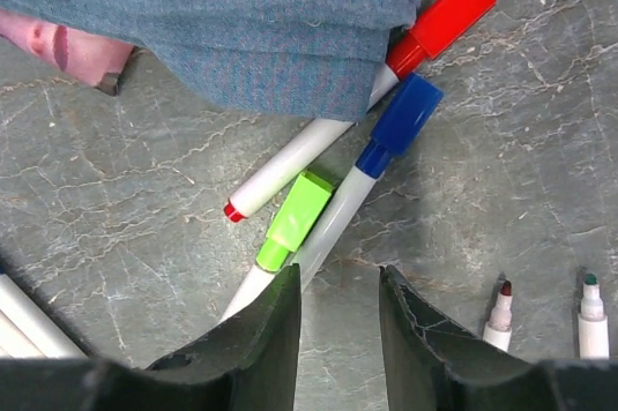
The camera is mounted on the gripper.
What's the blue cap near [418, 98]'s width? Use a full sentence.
The blue cap near [418, 98] has a width of 1.2 centimeters.

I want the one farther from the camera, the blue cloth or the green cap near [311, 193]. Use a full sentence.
Comparing the green cap near [311, 193] and the blue cloth, the more distant object is the green cap.

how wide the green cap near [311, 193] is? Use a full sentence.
Width-wise, the green cap near [311, 193] comes in at 1.2 centimeters.

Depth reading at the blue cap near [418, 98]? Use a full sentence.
In this image, the depth of the blue cap near [418, 98] is roughly 13.2 centimeters.

